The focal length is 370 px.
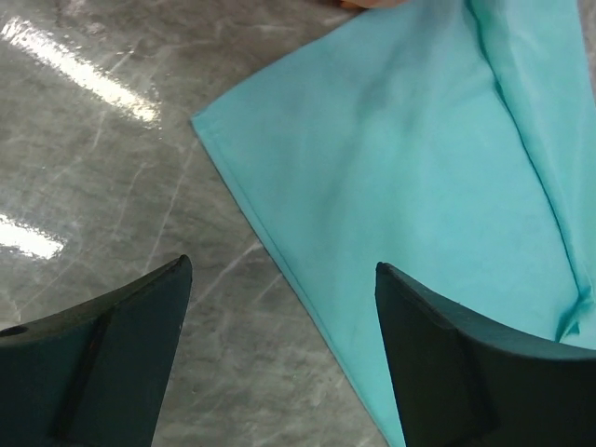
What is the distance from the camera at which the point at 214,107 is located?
0.21 metres

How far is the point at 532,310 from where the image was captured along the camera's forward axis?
383 millimetres

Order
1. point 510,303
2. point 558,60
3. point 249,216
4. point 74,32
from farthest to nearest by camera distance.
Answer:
point 510,303, point 558,60, point 249,216, point 74,32

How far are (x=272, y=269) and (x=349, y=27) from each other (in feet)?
0.55

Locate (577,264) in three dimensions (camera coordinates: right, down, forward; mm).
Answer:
(311, 42, 399)

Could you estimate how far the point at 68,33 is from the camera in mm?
174

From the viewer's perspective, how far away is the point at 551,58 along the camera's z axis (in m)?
0.31

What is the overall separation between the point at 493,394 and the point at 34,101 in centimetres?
21.3

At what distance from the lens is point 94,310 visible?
9.0cm

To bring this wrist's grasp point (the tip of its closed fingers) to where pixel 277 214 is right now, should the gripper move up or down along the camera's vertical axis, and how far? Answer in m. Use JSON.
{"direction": "up", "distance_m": 0.025}

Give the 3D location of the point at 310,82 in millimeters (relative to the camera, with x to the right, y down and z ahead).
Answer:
(9, -91, 231)

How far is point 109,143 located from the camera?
18.9cm

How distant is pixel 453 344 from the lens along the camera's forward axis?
76 mm

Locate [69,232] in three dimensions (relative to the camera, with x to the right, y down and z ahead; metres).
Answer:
(-0.118, 0.003, 0.188)

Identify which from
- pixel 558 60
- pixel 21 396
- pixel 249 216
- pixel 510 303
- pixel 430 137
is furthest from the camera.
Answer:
pixel 510 303

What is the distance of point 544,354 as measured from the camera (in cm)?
6.0

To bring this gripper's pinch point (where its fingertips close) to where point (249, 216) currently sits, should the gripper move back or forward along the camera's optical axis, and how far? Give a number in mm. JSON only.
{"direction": "forward", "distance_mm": 80}

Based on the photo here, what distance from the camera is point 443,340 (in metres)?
0.08

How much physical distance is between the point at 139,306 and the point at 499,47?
31.3cm

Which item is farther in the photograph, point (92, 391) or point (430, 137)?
point (430, 137)

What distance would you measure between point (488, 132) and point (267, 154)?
0.20m

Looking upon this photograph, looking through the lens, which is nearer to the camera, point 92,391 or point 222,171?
point 92,391

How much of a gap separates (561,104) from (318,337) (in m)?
0.31

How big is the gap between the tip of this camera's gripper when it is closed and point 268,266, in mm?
94

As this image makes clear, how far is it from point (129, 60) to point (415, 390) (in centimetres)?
19.7

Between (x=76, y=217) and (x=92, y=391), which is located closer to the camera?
(x=92, y=391)

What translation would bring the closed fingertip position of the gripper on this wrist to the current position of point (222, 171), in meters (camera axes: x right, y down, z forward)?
(-0.038, -0.050, 0.068)
